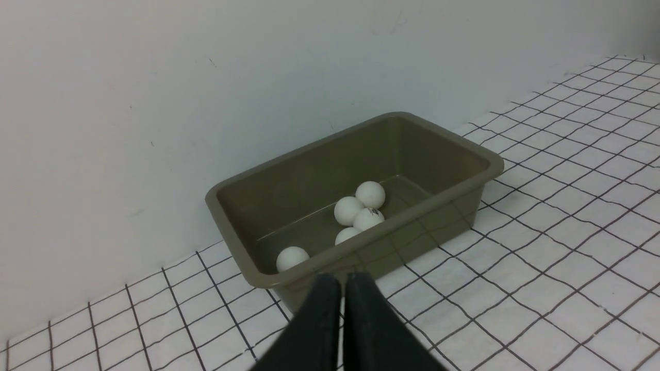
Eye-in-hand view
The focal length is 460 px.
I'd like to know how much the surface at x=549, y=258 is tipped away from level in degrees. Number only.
0

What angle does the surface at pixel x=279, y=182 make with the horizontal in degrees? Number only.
81

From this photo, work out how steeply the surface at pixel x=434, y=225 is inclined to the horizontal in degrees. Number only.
76

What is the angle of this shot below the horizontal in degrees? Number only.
32

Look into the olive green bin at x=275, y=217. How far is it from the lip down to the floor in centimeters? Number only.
8.6

